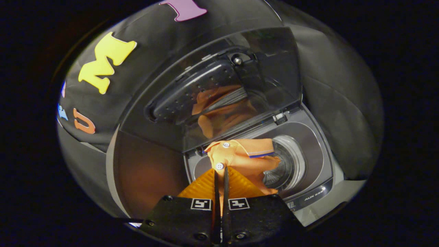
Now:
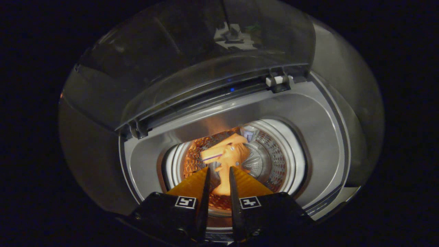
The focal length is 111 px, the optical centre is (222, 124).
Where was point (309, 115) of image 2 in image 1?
[304, 133]
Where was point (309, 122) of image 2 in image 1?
[304, 138]
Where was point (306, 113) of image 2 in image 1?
[302, 132]
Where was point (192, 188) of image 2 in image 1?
on the gripper
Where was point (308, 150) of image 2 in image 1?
[305, 155]
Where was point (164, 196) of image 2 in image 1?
on the gripper
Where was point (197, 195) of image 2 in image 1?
on the gripper
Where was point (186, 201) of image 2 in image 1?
on the gripper
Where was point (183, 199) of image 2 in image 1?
on the gripper
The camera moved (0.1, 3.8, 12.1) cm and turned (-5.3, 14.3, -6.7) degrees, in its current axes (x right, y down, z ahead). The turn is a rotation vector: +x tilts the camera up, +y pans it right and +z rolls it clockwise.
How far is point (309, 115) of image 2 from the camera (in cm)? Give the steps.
Match in image 1: (304, 133)
Lens distortion: too large to triangulate
Depth by eye ≈ 12.7 cm
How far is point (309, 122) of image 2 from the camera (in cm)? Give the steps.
Match in image 1: (304, 138)
Lens distortion: too large to triangulate
Depth by eye ≈ 13.0 cm
